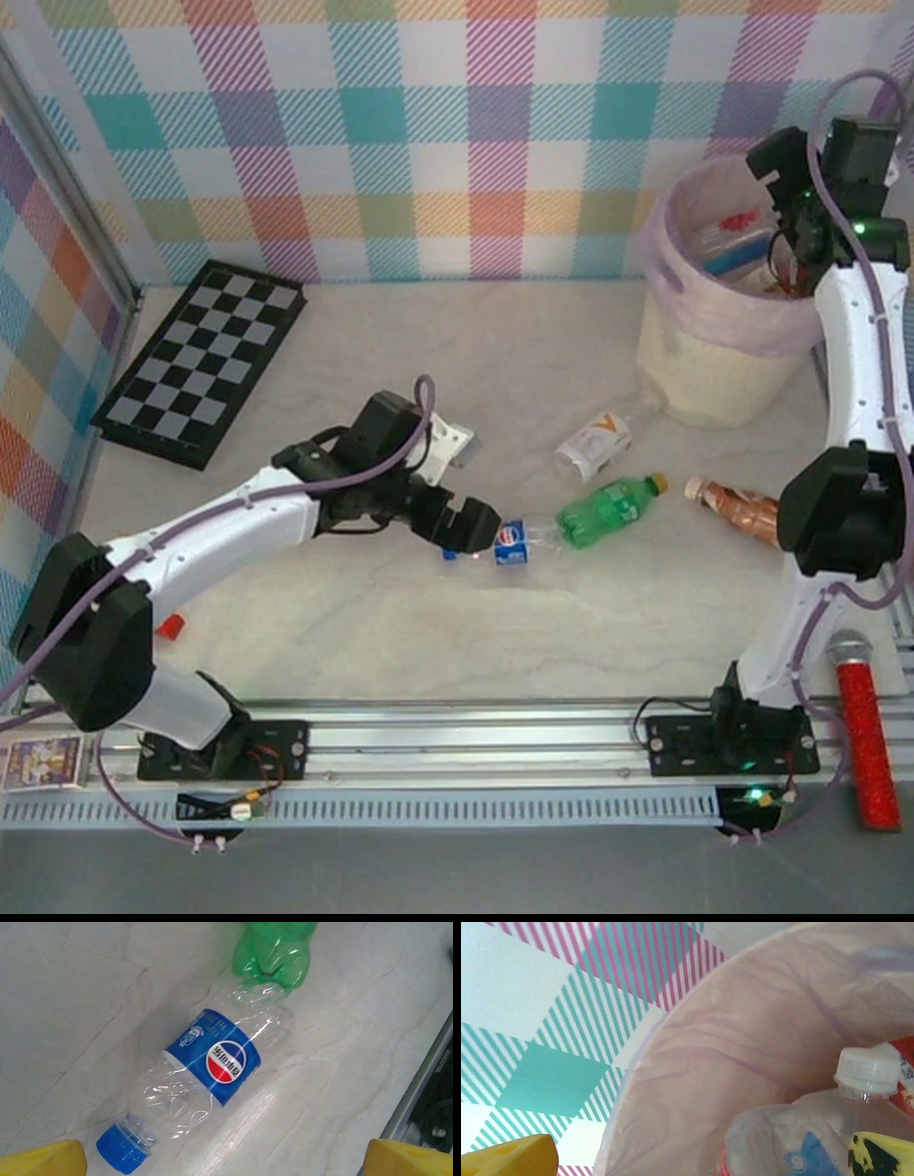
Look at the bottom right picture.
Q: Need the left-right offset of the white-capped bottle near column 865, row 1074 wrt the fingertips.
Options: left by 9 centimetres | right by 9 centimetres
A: right by 9 centimetres
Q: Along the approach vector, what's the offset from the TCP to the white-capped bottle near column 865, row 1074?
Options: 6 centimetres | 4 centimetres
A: 6 centimetres
